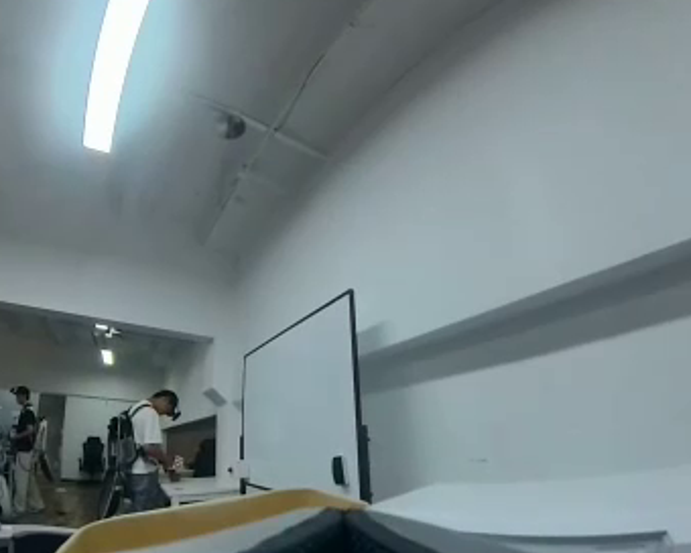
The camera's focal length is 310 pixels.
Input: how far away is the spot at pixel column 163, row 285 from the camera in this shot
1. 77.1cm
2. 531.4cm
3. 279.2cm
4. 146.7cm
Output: 3.
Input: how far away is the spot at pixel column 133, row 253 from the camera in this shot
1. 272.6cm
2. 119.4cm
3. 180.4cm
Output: 1.
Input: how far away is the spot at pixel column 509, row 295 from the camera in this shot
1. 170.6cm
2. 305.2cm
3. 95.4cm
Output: 3.
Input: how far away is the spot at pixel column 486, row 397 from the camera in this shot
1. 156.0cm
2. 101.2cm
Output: 2.
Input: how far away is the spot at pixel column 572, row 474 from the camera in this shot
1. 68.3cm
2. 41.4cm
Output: 1.
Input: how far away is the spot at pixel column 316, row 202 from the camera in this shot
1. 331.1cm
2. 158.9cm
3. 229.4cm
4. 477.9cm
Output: 3.
